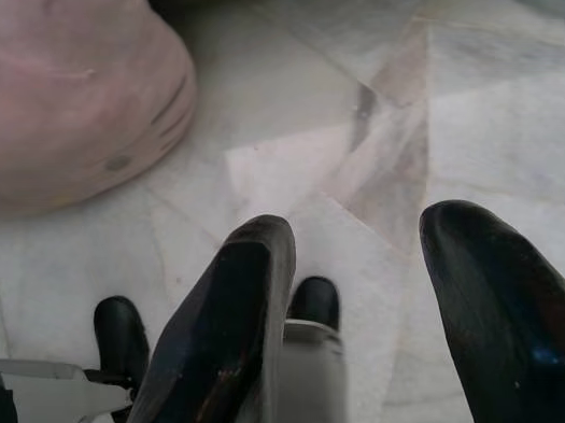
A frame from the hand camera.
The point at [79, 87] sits 396 millimetres from the camera.
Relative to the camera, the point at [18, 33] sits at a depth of 344 millimetres.
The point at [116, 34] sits 387 millimetres from the camera.
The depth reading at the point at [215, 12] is 721 millimetres.
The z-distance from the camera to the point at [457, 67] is 627 millimetres.
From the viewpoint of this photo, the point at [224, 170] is 651 millimetres away.
